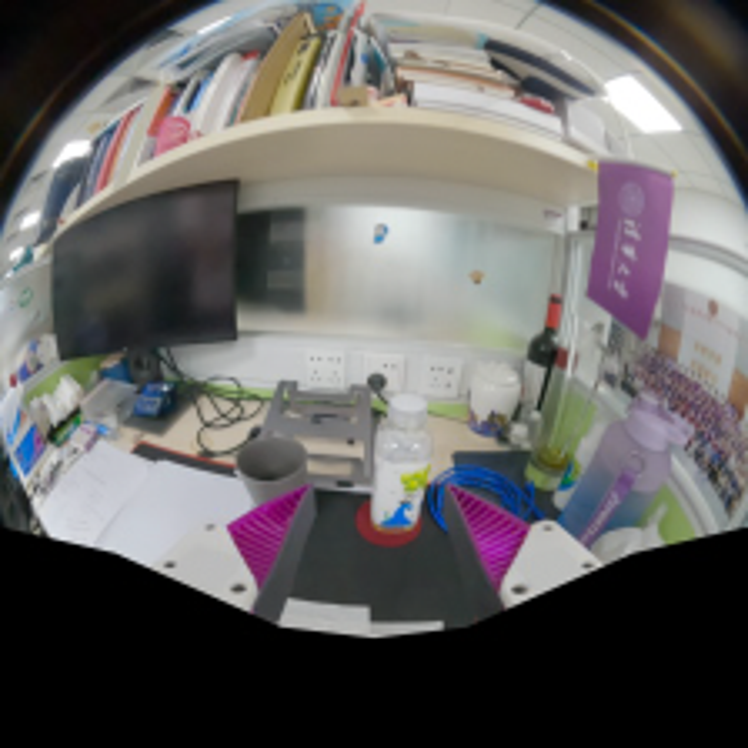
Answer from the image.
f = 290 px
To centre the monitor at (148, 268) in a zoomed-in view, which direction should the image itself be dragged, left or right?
right
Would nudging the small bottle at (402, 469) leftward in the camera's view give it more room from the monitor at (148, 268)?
no
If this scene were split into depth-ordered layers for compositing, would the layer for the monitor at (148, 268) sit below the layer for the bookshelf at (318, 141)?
yes
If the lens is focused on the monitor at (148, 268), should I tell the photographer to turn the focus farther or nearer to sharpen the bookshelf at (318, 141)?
nearer
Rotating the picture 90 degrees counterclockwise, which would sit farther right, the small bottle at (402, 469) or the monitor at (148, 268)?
the small bottle
